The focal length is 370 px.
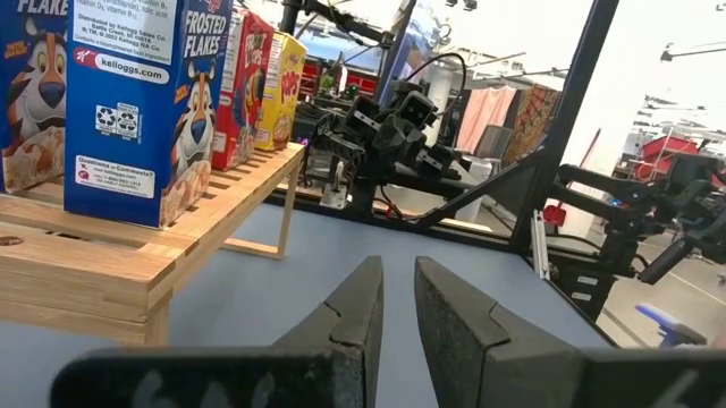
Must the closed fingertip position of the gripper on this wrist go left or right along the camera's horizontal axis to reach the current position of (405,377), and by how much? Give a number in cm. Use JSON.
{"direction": "right", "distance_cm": 2.8}

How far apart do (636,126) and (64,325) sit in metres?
4.707

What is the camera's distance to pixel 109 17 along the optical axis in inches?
5.40

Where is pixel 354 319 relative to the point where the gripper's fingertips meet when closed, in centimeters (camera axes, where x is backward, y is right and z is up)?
(4.2, -1.2, -0.1)

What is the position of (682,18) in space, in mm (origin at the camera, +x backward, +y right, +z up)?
(-3429, 2977, 1781)

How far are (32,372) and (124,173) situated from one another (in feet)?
0.731

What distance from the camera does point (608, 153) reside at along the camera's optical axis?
3750 mm

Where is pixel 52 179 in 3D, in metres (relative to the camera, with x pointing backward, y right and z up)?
(-0.186, -0.161, 0.014)

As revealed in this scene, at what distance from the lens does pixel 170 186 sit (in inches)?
6.47

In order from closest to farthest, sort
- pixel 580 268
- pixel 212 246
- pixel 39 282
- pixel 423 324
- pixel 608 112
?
pixel 423 324 < pixel 39 282 < pixel 212 246 < pixel 580 268 < pixel 608 112

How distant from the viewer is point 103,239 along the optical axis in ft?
0.496

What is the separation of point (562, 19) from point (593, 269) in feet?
14.763

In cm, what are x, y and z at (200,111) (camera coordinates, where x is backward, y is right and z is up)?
(-18.5, -8.4, 4.9)

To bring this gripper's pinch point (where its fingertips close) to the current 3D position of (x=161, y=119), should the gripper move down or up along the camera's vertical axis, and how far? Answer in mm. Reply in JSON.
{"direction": "up", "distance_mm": 55}

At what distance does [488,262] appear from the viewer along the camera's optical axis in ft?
2.359

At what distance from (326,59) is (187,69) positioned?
4876 millimetres

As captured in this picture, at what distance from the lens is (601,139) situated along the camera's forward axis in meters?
3.726

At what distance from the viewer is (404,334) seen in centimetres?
42.7

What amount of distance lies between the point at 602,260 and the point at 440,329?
0.922 metres

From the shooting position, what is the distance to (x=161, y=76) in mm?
145

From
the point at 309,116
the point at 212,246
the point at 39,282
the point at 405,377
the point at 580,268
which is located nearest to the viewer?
the point at 39,282

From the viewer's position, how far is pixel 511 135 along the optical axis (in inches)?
189.71

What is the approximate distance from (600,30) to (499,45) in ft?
13.760

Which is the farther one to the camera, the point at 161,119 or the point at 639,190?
the point at 639,190

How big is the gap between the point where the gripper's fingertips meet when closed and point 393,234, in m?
0.640

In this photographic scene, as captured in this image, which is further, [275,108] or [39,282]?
[275,108]
